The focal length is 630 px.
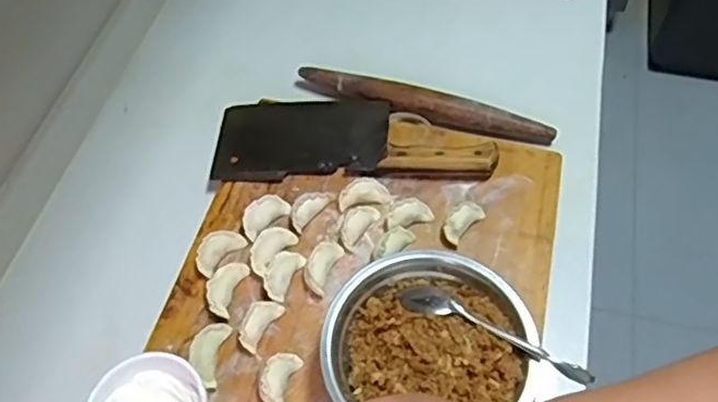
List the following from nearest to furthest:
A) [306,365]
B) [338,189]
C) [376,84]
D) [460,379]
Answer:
[460,379], [306,365], [338,189], [376,84]

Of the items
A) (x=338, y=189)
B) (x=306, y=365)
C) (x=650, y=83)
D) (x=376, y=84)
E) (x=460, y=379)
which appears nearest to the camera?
(x=460, y=379)

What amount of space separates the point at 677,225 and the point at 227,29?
1.627 meters

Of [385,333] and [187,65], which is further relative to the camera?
[187,65]

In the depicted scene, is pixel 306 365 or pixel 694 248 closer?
pixel 306 365

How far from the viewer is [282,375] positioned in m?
0.558

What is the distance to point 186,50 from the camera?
0.816m

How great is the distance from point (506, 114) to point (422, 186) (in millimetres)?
140

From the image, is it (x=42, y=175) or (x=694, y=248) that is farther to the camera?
(x=694, y=248)

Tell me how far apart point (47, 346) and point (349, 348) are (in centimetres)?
30.1

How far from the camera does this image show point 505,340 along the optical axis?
0.522 m

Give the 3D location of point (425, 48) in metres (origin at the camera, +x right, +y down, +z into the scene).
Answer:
(0.098, -0.225, 0.935)

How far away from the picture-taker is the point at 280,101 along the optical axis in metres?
0.758

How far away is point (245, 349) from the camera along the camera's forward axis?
58.2 centimetres

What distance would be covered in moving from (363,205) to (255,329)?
0.563ft

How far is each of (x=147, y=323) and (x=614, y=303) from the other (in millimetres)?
1179

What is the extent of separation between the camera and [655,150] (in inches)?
76.37

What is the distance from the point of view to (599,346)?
4.772ft

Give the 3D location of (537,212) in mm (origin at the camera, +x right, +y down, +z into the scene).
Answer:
(188, 12, 667)

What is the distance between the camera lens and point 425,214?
2.148ft

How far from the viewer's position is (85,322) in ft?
2.087

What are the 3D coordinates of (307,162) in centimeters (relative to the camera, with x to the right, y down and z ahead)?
(-5.7, -4.2, 69.7)

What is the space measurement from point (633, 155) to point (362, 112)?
1.455m
